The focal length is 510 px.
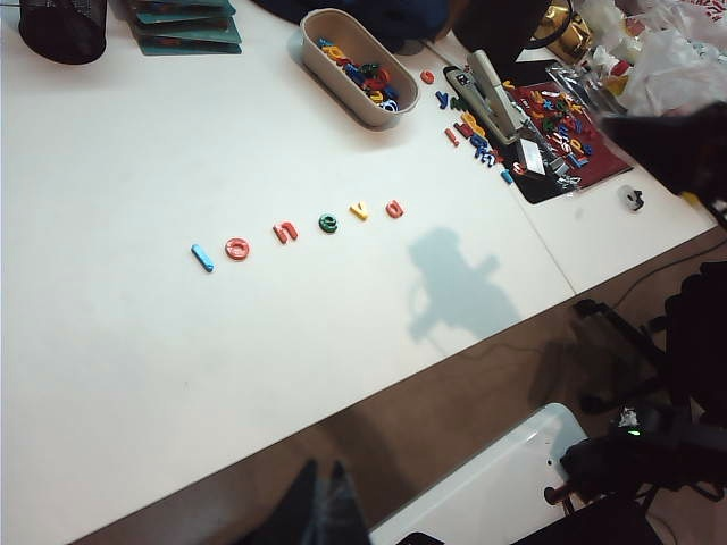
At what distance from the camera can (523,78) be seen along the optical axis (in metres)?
1.01

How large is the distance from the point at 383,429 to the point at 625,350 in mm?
1153

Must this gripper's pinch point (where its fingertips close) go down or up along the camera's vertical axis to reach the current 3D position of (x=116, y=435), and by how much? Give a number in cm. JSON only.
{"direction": "down", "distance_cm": 9.7}

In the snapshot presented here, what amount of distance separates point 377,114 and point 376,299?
0.895 ft

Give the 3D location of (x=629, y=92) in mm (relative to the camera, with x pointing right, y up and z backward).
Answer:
(541, 383, -1094)

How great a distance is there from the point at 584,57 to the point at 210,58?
87.5cm

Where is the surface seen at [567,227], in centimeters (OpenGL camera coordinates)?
(32.2, 7.7, -85.7)

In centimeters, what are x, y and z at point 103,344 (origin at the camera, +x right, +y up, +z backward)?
(-23.9, -6.3, -46.1)

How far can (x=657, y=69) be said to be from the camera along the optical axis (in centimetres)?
103.9

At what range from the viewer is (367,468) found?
136.2 cm

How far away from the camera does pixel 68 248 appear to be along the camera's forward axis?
48.5 centimetres

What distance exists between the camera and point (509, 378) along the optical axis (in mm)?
1722

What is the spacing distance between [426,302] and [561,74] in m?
0.72

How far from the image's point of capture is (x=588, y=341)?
198.0 centimetres

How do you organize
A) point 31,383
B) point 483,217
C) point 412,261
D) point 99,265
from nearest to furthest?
point 31,383 → point 99,265 → point 412,261 → point 483,217

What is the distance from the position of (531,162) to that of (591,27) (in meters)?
0.46

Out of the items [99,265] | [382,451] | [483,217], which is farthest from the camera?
[382,451]

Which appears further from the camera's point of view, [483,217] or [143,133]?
[483,217]

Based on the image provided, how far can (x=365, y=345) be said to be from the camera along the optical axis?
0.58m

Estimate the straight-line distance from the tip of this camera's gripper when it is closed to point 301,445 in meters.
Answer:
1.30

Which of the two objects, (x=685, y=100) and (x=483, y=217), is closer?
(x=483, y=217)

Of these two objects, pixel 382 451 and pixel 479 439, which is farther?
pixel 479 439

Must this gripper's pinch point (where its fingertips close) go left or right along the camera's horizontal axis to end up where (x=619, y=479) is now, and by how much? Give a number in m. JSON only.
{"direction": "right", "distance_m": 0.279}

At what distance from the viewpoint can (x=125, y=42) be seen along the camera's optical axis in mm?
623

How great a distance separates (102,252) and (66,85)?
20.8 cm

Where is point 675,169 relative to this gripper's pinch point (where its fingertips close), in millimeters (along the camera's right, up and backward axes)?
(233, 115, -289)

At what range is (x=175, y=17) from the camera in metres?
0.64
